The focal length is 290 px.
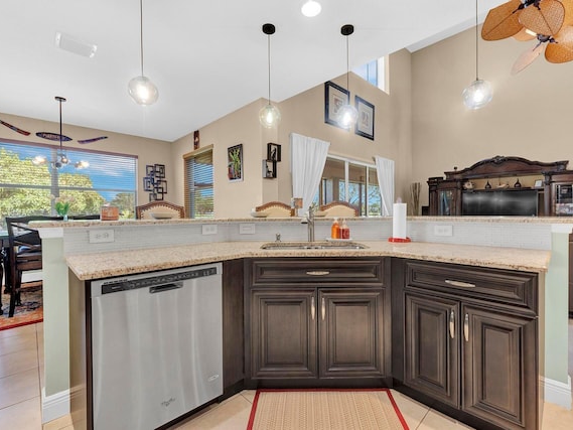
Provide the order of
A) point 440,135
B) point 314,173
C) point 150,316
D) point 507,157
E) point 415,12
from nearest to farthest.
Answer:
point 150,316 < point 415,12 < point 314,173 < point 507,157 < point 440,135

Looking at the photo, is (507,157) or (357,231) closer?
(357,231)

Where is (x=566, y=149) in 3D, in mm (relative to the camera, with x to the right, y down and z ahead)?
(5330, -1244, 5212)

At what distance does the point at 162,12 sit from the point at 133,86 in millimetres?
727

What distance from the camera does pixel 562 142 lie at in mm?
5256

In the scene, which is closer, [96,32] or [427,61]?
[96,32]

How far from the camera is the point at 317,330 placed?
5.61ft

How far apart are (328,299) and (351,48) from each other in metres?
2.46

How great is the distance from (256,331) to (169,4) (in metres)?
2.49

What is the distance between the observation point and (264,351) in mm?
1746

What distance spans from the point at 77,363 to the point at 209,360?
650 millimetres

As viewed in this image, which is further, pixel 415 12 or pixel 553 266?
pixel 415 12

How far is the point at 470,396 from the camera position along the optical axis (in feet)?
4.55

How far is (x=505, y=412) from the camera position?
129cm

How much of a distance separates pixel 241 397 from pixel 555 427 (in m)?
1.71

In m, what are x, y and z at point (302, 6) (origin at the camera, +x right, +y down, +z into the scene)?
(0.13, -1.65, 2.26)

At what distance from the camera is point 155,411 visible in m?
1.41

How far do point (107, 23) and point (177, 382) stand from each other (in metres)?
2.82

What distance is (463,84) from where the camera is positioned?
21.4 ft

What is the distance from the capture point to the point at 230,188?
480cm

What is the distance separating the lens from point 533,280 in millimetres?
1214

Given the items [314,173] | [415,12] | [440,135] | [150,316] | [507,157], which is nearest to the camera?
[150,316]

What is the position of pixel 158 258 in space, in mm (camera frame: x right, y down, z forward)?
(-685, 233, 1575)
